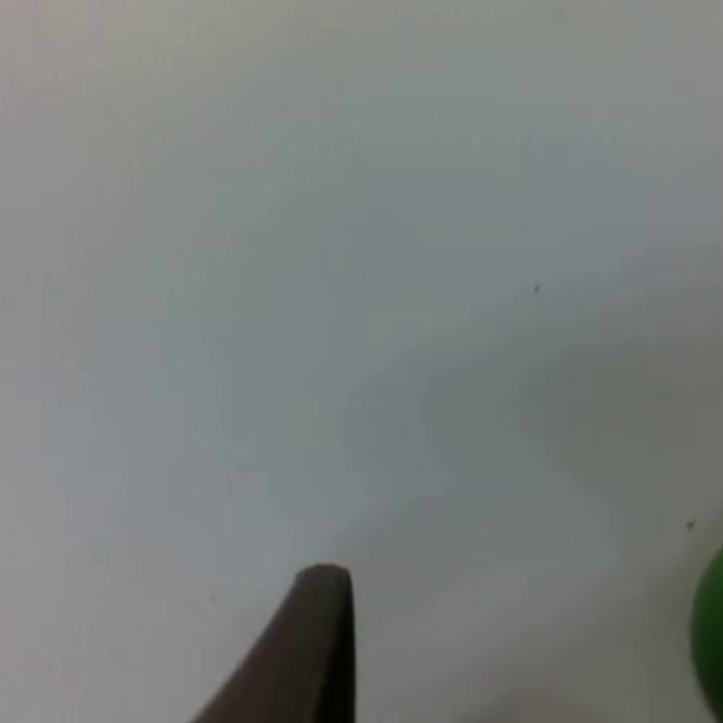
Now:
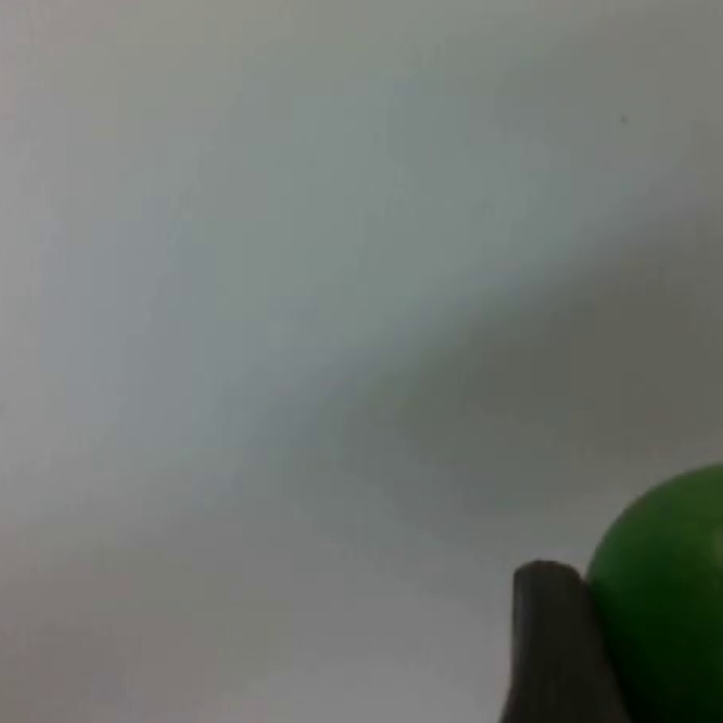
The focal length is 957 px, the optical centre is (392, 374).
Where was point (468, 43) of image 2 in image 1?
[432, 425]
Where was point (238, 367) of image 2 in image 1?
out of view
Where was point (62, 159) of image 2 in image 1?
out of view
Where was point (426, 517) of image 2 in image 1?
out of view
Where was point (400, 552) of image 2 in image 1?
out of view
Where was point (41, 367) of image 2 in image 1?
out of view
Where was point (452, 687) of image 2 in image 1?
out of view
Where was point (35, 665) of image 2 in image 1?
out of view
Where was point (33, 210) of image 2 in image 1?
out of view
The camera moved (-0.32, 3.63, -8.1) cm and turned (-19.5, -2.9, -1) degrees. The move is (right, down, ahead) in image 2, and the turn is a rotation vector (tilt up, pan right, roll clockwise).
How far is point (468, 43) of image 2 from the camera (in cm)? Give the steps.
Match in image 1: (432, 425)
Lens distortion: small
Corrected for the turn = (432, 425) rotated by (19.5, 2.9, 1) degrees = (486, 92)
Parallax in y = 92 − 43 = 49 px
Pixels from centre = 92 − 374 = -282 px
Depth = (focal length × move down − pixels from centre × move ahead) ÷ parallax = (957 × 3.63 − (-282) × (-8.1)) ÷ 49 = (3473.91 − 2284.2) ÷ 49 = 1189.71 ÷ 49 = 24.3 cm
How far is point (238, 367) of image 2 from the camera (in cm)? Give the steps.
Match in image 1: out of view, so can't triangulate
Estimated depth ≈ 24.7 cm
